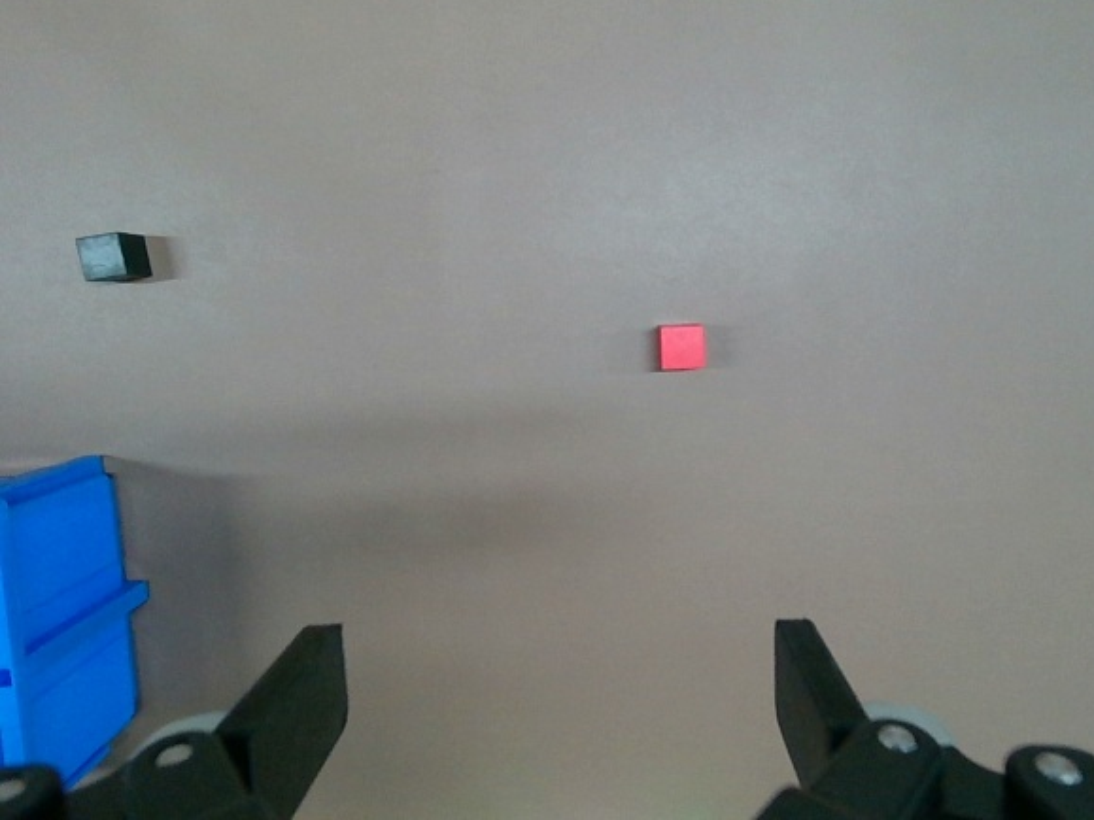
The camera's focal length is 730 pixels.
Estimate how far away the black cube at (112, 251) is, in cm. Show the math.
Real span ≈ 3.7 cm
Endpoints: (110, 233), (117, 279)
Apparent span = sqrt((117 - 110)^2 + (279 - 233)^2) = 47 px
Distance = focal length * real span / apparent span = 730 * 3.7 / 47 = 57.5 cm
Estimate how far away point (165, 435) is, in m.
0.635
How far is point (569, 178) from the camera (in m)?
0.616
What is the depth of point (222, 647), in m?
0.656
